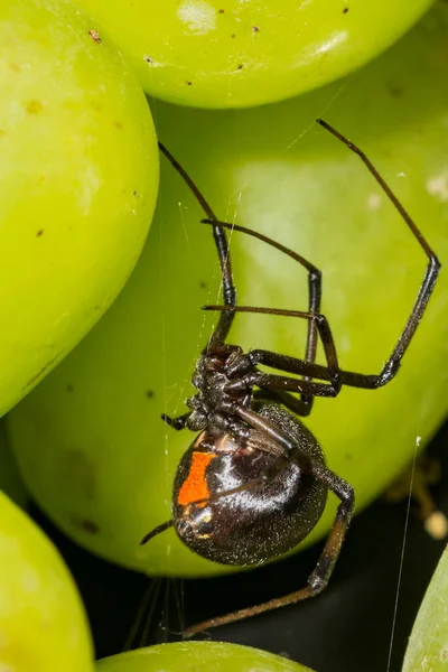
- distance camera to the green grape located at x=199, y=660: 7.1 centimetres
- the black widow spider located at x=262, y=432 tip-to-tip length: 2.8 centimetres
